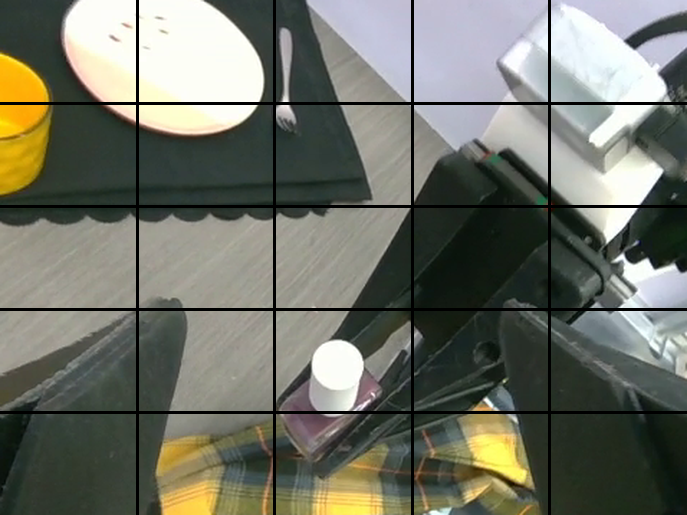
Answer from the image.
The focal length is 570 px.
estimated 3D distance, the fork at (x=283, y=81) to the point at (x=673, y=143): 59.1 cm
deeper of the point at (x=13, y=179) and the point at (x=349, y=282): the point at (x=349, y=282)
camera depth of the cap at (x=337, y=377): 16.8 cm
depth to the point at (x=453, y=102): 78.2 cm
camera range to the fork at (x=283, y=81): 68.4 cm
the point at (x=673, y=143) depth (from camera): 14.6 cm
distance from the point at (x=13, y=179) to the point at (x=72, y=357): 42.6 cm
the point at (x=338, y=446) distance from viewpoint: 20.9 cm
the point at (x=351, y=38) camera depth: 81.3 cm
